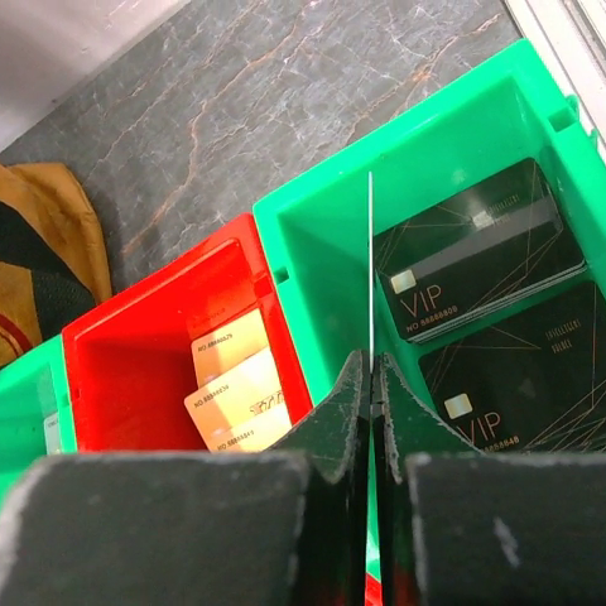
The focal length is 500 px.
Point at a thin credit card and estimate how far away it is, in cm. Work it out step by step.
Location: (496, 243)
Edge pixels: (445, 200), (497, 307)
Apparent span = √((497 - 445)² + (307 - 200)²) = 119 px
True span ≈ 5.5 cm
Distance = focal length × true span / apparent span = 500 × 5.5 / 119 = 23.1 cm
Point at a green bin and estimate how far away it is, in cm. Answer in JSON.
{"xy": [504, 114], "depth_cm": 18.2}
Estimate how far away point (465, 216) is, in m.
0.223
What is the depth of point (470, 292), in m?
0.217
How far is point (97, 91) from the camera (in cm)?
39.9
